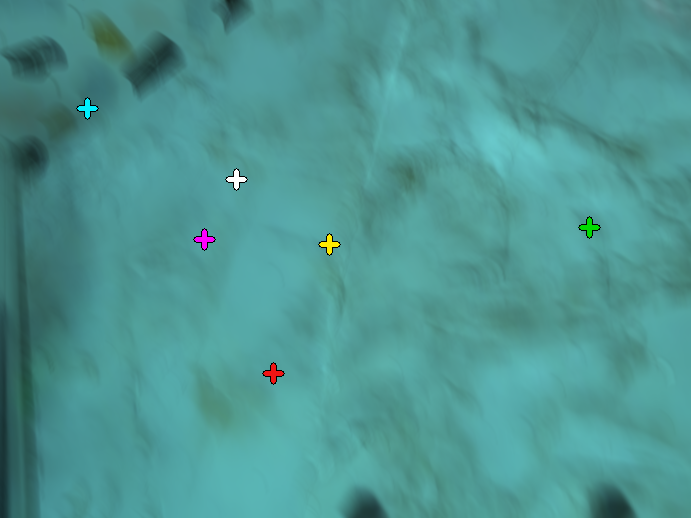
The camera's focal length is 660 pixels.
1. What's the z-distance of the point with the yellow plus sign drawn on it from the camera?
Roughly 15.2 inches.
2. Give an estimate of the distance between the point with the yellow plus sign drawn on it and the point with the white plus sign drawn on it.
Roughly 4.4 inches.
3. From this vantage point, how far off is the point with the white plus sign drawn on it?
Roughly 18.5 inches.
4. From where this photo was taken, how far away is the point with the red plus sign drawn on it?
Roughly 14.0 inches.
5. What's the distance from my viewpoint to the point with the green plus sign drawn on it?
Roughly 11.6 inches.
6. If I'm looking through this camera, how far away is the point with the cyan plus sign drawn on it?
Roughly 27.9 inches.
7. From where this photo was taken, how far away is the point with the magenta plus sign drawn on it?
Roughly 17.8 inches.
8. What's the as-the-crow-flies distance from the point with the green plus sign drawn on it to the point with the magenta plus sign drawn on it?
Roughly 9.9 inches.
